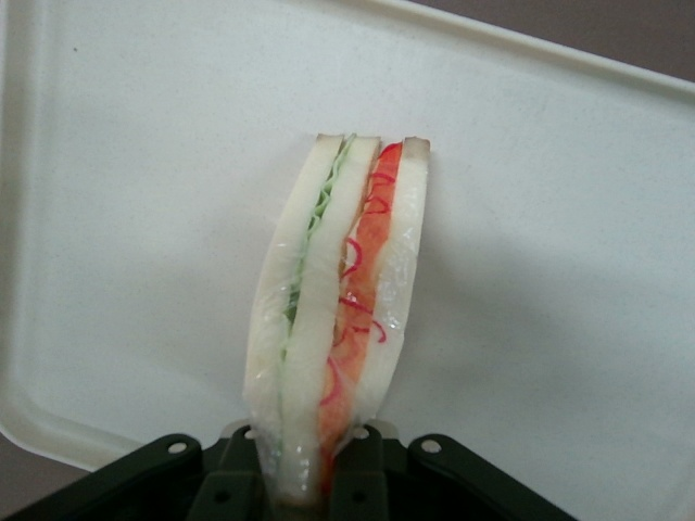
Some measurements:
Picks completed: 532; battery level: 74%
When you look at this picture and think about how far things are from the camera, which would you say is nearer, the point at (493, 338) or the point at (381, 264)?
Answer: the point at (381, 264)
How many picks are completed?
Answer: 532 picks are completed.
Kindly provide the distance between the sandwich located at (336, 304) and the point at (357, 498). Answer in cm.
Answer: 5.2 cm
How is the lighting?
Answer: The lighting is rather dim and soft, with faint shadows on the white surface.
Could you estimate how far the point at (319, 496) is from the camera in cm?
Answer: 10.5 cm
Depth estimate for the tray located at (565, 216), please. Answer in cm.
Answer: 18.5 cm
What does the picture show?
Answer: A black gripper is at the end of a plastic-wrapped sandwich with green and red fillings, over a white tray.
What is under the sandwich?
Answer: A white tray is under the sandwich.
